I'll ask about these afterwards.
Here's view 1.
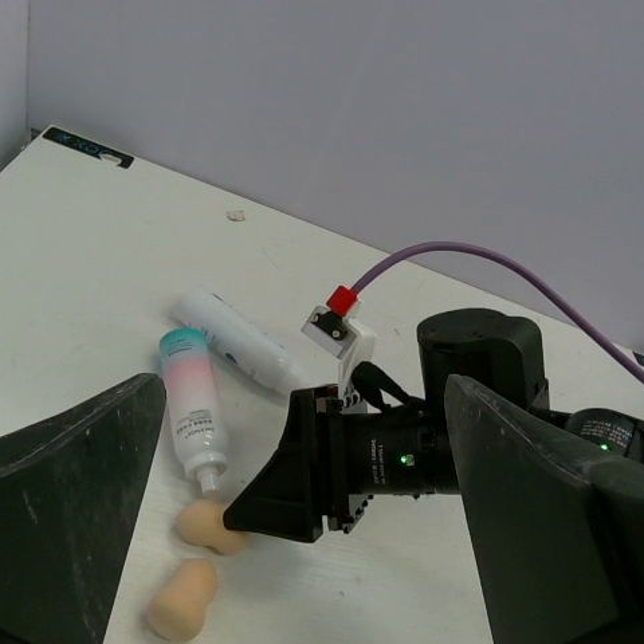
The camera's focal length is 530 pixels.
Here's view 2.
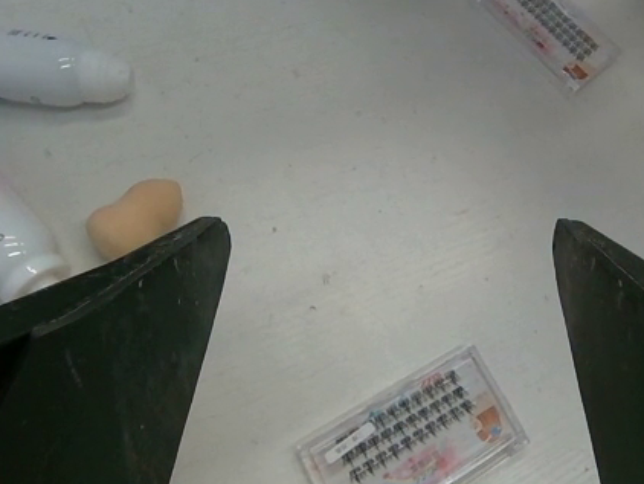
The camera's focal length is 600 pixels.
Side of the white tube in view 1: left.
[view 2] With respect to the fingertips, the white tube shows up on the left side of the frame.
